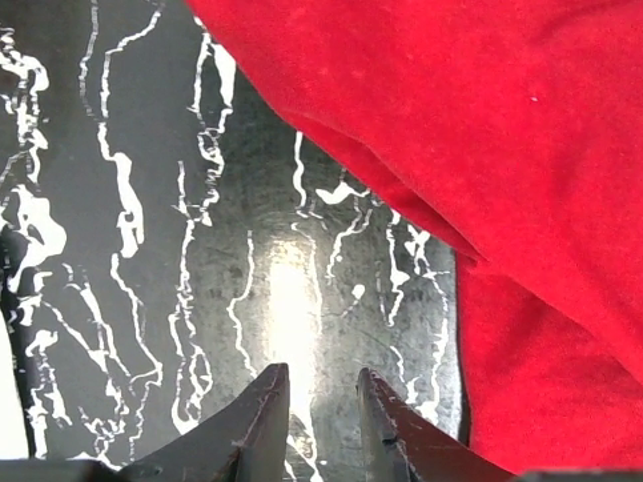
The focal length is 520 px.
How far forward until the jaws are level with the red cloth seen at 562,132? 10cm
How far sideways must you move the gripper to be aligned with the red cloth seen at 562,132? Right: 9cm
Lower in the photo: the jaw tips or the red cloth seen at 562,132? The jaw tips
